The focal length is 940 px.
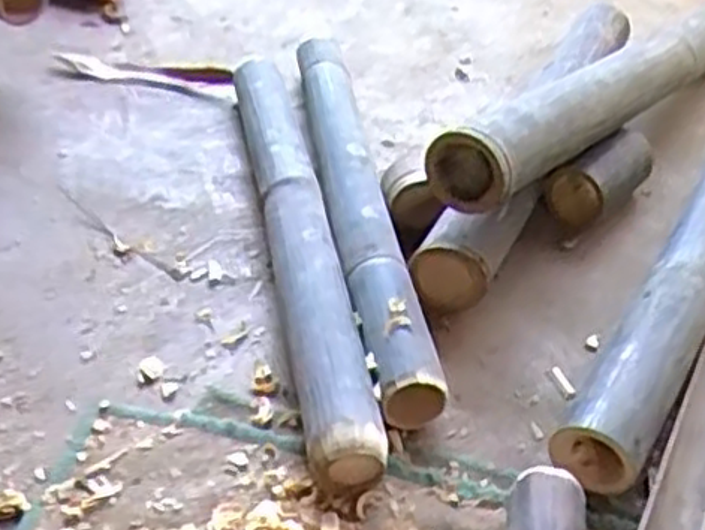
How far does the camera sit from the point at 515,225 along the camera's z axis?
0.975 metres

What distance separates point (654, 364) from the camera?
30.86 inches

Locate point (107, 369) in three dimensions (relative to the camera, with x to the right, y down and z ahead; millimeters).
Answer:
(-219, 93, 843)

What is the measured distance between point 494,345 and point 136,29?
2.379ft

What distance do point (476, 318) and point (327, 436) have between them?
26.2cm

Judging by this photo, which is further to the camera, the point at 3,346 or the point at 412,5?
the point at 412,5

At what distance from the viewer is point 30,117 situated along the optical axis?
1.145 m

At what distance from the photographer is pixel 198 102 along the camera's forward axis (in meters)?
1.210

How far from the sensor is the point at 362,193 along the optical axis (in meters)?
0.959

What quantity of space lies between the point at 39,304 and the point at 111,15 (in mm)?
601

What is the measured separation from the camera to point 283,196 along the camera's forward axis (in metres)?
0.965

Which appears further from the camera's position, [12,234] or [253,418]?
[12,234]

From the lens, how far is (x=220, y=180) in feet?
3.537

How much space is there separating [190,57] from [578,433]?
78.8 centimetres

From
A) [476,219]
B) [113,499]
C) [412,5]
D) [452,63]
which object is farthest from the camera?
[412,5]

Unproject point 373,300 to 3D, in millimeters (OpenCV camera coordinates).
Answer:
(19, 32, 848)

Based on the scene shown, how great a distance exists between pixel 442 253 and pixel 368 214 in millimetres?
97

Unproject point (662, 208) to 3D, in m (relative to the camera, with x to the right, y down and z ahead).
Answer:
(0.357, -0.065, 1.088)

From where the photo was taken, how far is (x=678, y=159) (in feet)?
3.822

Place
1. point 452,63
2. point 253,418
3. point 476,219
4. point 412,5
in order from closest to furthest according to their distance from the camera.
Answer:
1. point 253,418
2. point 476,219
3. point 452,63
4. point 412,5

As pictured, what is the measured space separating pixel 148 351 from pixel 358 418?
9.14 inches

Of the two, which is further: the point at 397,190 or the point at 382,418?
the point at 397,190

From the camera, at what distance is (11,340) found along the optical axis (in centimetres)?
85.8
